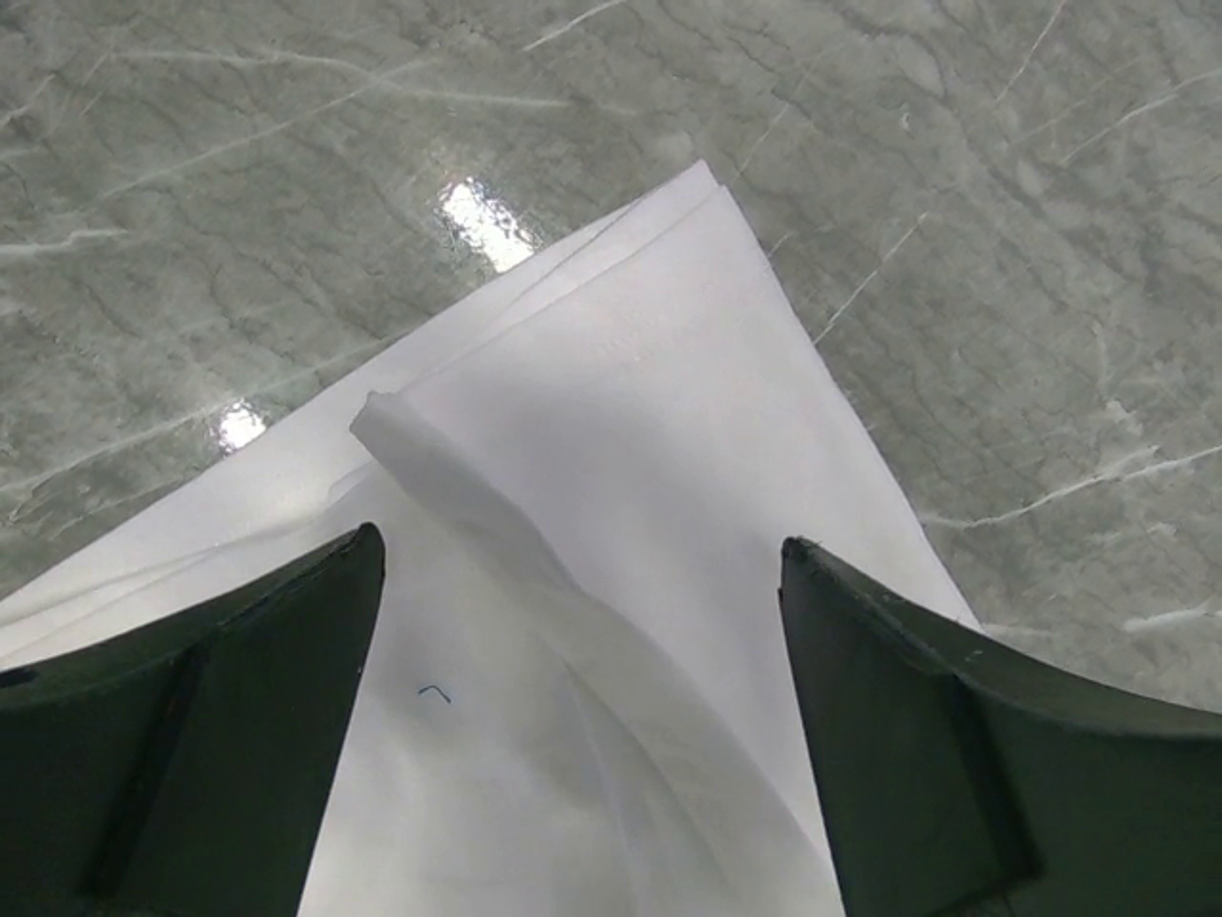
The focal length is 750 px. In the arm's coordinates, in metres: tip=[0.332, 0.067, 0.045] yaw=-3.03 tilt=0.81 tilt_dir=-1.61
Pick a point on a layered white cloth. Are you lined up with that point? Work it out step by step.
Layered white cloth: pixel (583, 459)
Spot straight below the gripper: (567, 531)
Offset right in the image ≈ 0.004 m
Offset up in the image ≈ 0.016 m
Image right, in the arm's axes = (cos(yaw), sin(yaw)) = (cos(-3.03), sin(-3.03)) = (-0.994, -0.111)
Image up, in the arm's axes = (-sin(yaw), cos(yaw)) = (0.111, -0.994)
Move = offset right × image right + offset up × image up = 0.004 × (-0.994, -0.111) + 0.016 × (0.111, -0.994) = (-0.002, -0.016) m
Goal = tip + move = (0.332, 0.067) + (-0.002, -0.016) = (0.330, 0.051) m
Length of the move = √((-0.002)² + (-0.016)²) = 0.016 m
Lined up (within 0.02 m)? 0.016 < 0.02, so yes
